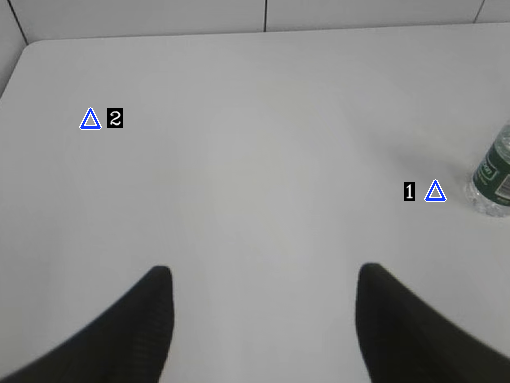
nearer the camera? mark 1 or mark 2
Mark 1

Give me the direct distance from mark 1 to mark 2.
Roughly 456 millimeters

